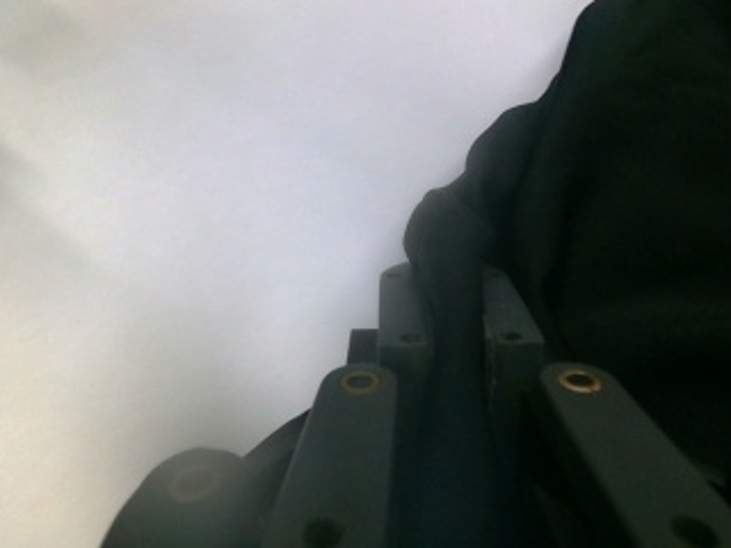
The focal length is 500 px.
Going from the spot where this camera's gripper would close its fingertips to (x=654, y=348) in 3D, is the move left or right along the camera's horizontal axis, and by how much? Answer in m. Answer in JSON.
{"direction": "right", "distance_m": 0.041}

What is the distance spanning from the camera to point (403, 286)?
0.094 metres

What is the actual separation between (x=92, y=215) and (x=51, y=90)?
2.28 inches

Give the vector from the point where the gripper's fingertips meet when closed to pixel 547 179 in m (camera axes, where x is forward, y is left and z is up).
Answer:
(0.003, -0.027, 0.029)

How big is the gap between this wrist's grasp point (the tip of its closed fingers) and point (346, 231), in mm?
32

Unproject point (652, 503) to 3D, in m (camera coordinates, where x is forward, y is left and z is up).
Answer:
(0.046, -0.028, -0.022)

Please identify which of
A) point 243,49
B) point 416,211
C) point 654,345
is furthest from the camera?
point 243,49

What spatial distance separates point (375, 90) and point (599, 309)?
0.313ft

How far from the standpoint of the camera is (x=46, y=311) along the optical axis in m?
0.127

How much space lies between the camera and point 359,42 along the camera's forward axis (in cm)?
16.5

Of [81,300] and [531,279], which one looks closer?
[531,279]

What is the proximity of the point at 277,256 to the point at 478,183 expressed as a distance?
53mm

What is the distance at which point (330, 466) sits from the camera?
0.055 metres

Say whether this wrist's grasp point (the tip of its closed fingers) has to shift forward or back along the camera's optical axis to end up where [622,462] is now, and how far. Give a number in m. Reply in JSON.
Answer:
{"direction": "back", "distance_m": 0.060}

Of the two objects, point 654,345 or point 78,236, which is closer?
point 654,345

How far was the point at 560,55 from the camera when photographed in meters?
0.153

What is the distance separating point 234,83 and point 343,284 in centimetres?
8.2

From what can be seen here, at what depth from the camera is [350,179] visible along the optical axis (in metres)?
0.138

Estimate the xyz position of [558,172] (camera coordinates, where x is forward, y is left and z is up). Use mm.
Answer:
(117, -47, 25)

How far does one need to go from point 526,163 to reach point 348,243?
0.049 m

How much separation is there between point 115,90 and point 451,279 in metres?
0.135

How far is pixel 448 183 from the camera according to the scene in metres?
0.124

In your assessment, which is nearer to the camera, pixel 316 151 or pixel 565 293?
pixel 565 293

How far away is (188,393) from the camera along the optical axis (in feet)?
0.373

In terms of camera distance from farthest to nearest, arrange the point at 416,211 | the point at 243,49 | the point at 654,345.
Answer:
1. the point at 243,49
2. the point at 416,211
3. the point at 654,345

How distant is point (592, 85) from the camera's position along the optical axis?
0.137 metres

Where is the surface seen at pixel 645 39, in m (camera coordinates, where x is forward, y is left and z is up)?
(0.154, -0.090, 0.075)
